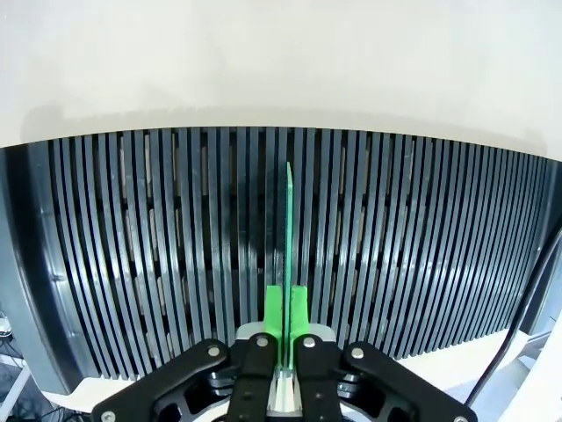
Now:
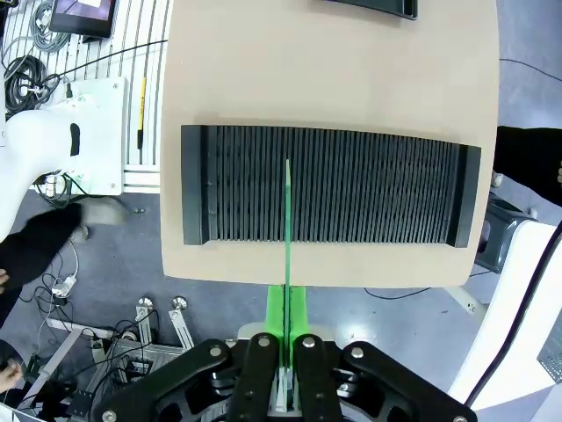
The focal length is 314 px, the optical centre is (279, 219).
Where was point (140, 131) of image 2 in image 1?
out of view
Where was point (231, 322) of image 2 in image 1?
hidden
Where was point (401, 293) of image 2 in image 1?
hidden
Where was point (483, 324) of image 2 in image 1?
[517, 390]
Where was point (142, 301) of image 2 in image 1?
hidden
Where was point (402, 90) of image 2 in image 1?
[466, 53]
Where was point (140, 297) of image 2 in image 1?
hidden
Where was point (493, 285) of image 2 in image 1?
hidden
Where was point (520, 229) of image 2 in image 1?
out of view
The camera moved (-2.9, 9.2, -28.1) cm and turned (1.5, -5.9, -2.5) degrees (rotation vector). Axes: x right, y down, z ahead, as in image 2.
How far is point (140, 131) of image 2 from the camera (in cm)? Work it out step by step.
Same point in image 1: out of view, so can't triangulate
Depth by eye ≈ 58.0 cm
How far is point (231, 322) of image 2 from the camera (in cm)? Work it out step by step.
Same point in image 1: hidden, so can't triangulate
Depth by eye ≈ 157.2 cm
